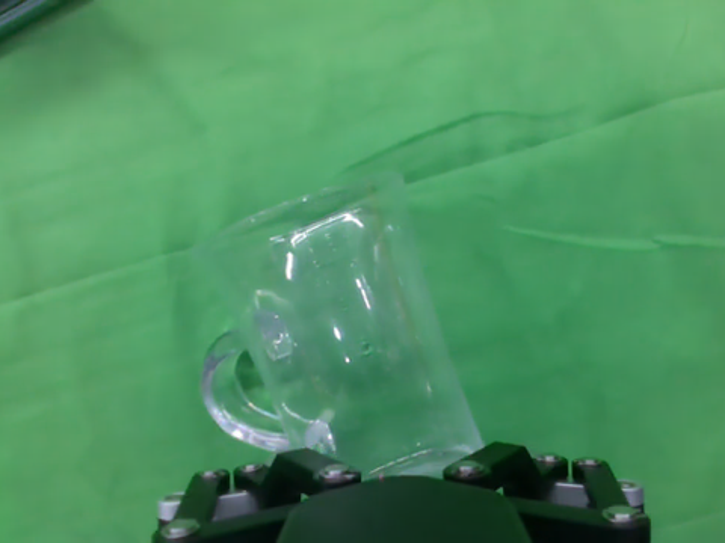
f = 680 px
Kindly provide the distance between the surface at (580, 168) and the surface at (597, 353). 80mm.
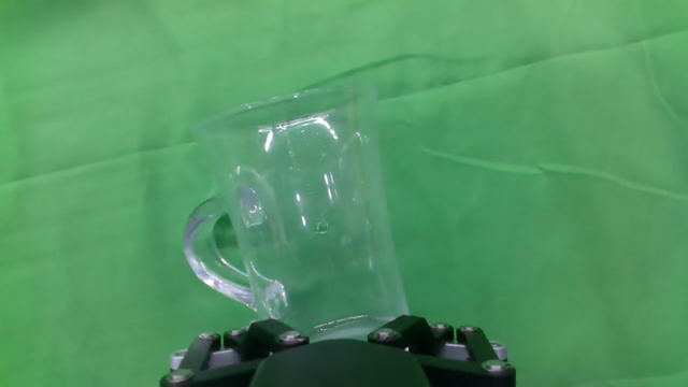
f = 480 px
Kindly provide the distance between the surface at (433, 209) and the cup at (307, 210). 74mm.
